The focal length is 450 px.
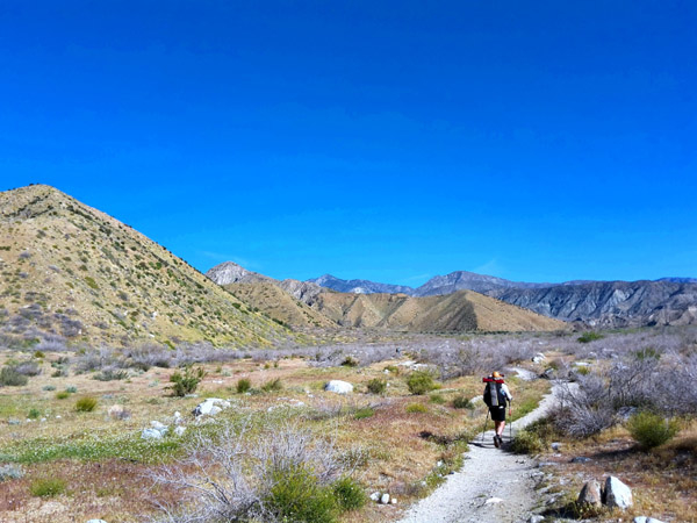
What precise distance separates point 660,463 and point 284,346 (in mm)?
58221

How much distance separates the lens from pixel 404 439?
41.5 ft

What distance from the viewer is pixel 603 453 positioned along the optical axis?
400 inches

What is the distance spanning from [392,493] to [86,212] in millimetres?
70086

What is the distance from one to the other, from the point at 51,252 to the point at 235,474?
51.6 metres

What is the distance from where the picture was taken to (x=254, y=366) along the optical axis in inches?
1417

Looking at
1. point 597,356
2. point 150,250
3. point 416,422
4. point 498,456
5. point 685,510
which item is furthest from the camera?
point 150,250

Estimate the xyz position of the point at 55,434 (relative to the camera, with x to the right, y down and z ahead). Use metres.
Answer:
(-8.68, 5.10, 13.44)

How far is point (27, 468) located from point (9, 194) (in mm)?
68742

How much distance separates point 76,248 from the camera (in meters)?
52.0

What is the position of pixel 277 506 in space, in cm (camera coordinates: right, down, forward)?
(-99, 339, 630)

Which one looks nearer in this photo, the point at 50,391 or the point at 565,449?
the point at 565,449

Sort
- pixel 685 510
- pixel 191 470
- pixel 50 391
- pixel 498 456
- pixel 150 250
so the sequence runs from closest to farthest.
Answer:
1. pixel 685 510
2. pixel 191 470
3. pixel 498 456
4. pixel 50 391
5. pixel 150 250

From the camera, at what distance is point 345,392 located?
22.7 metres

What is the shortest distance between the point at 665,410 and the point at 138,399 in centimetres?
1980

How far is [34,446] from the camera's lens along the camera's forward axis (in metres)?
11.7

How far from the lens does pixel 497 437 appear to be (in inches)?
499

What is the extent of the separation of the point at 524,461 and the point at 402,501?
3860 millimetres

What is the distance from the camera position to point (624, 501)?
21.9ft

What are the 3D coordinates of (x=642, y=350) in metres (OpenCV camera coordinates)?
(19.88, 6.00, 30.67)

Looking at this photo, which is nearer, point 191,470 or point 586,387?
point 191,470

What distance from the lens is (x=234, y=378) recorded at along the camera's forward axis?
93.7 feet

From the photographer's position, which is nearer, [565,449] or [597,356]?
[565,449]
